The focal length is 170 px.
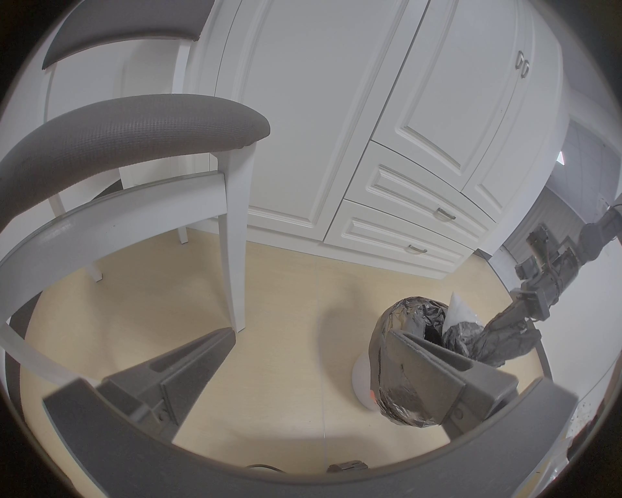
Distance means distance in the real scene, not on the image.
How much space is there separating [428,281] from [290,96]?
38.80 inches

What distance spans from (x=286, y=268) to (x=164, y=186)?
1.631ft

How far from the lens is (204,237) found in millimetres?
554

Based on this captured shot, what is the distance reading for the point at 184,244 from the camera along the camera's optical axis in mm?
504

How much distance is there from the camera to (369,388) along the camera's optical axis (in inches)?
11.53

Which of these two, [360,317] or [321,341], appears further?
[360,317]

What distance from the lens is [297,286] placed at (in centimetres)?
53.8

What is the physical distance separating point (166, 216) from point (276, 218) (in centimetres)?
44.0

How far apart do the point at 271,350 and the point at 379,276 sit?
53.0cm

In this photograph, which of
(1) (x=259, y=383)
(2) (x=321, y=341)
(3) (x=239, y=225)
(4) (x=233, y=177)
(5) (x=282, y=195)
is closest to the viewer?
(4) (x=233, y=177)

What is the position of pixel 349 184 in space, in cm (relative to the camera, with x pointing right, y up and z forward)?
(11.3, 18.6, 45.8)

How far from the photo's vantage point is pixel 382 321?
30.8 centimetres

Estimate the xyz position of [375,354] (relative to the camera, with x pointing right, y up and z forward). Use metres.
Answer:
(0.125, -0.201, 0.276)

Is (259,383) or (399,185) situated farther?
(399,185)

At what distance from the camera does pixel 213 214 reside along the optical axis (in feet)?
0.454

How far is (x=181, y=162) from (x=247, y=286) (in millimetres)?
426

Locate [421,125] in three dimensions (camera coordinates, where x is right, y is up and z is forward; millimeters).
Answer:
(295, 326, 327)

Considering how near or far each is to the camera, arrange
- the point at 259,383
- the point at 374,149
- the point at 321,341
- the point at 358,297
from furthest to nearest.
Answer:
the point at 358,297 → the point at 321,341 → the point at 374,149 → the point at 259,383

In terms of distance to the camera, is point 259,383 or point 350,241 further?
point 350,241

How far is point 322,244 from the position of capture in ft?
2.044

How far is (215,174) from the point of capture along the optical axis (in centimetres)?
12.4

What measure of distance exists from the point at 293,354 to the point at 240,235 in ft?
1.139

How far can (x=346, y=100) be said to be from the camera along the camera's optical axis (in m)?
0.303
